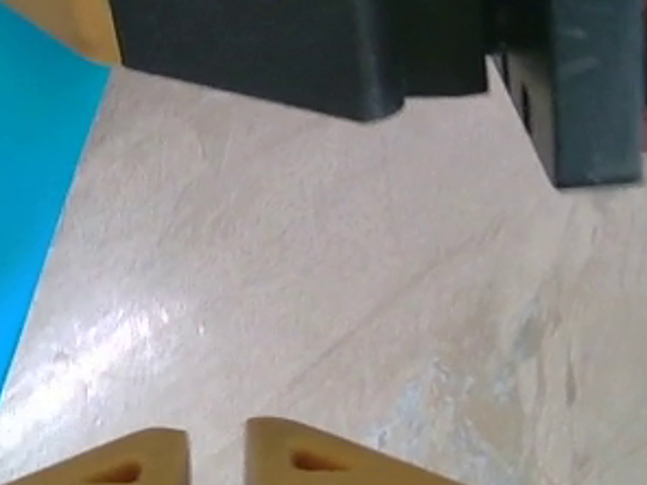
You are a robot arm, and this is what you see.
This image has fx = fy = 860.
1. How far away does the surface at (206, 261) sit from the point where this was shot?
~6.6 inches
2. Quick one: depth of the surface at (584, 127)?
~3.6 inches
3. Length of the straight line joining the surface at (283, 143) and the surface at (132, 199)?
~1.5 inches
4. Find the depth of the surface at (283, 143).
~7.0 inches
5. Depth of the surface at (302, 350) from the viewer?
~7.4 inches
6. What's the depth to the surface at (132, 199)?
~6.1 inches
